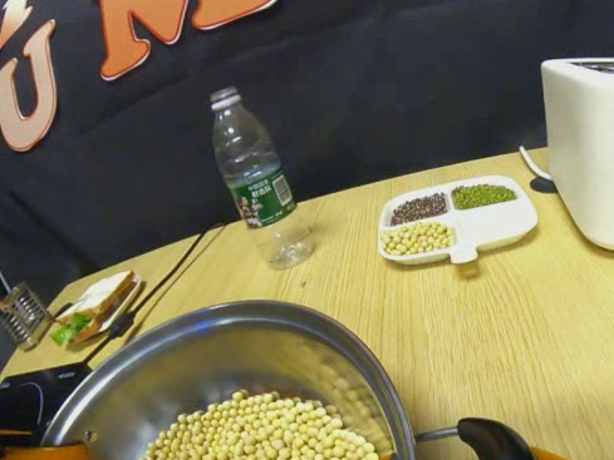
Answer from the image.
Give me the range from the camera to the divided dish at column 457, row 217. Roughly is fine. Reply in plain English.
Relative to the camera, the divided dish at column 457, row 217 sits at a depth of 0.38 metres.
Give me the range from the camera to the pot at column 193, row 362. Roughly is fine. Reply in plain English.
Relative to the camera, the pot at column 193, row 362 sits at a depth of 0.26 metres.
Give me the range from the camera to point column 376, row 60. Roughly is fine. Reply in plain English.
Relative to the camera, point column 376, row 60 sits at a depth of 0.59 metres.
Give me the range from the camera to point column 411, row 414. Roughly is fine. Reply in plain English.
Relative to the camera, point column 411, row 414 sits at a depth of 0.21 metres.
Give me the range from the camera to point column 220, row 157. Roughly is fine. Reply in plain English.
Relative to the camera, point column 220, row 157 sits at a depth of 0.42 metres.
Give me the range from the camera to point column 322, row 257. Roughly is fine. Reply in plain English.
Relative to the camera, point column 322, row 257 sits at a depth of 0.45 metres.
